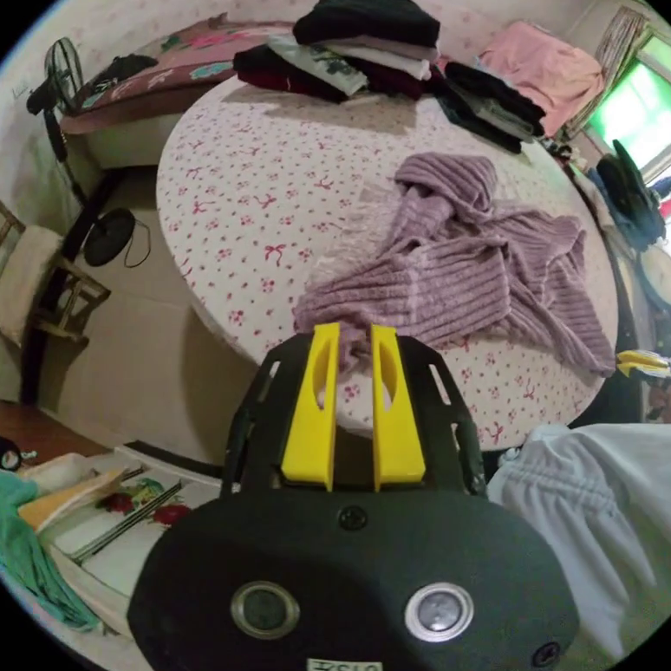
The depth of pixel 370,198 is 35 cm.
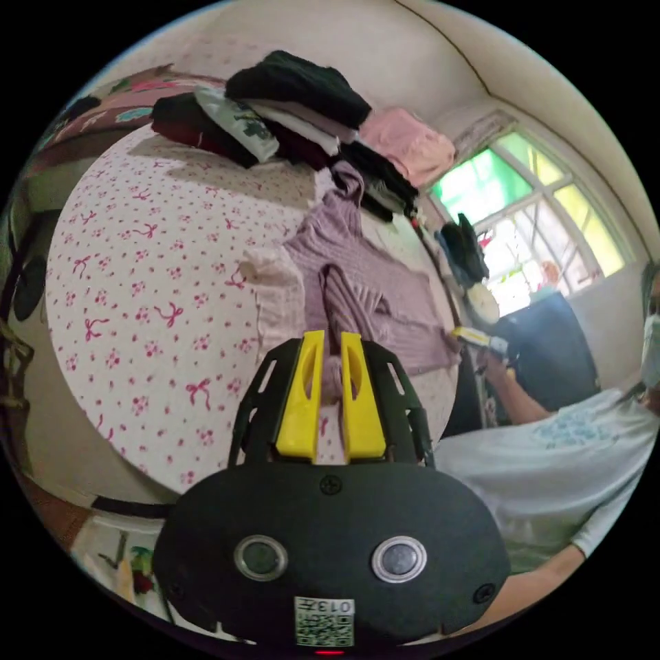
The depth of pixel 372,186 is 54 cm.
